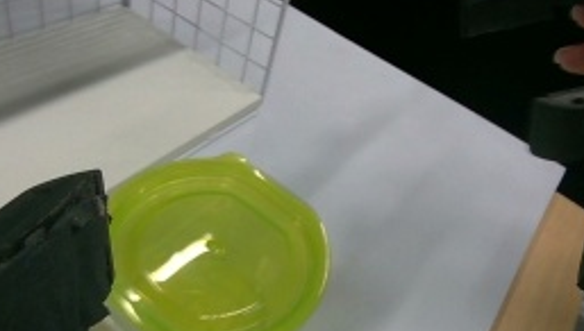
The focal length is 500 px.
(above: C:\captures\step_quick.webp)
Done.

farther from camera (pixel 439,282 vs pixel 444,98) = pixel 444,98
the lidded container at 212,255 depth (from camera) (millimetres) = 228
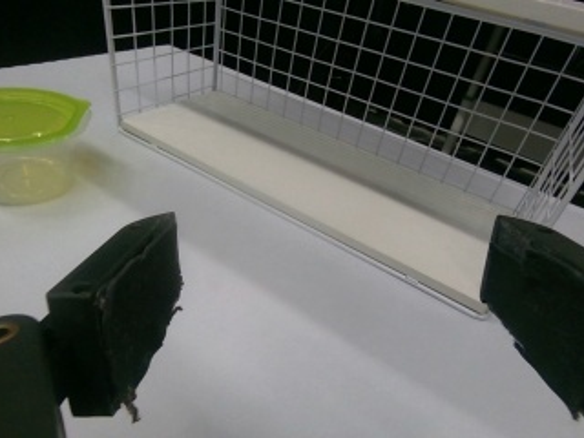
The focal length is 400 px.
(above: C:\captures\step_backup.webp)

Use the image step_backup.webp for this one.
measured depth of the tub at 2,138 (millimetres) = 271
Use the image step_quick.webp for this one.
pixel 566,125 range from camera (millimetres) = 146
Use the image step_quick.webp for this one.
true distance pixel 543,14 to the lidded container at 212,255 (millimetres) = 182
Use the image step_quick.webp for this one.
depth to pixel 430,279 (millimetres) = 317
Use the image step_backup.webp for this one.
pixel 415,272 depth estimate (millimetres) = 303
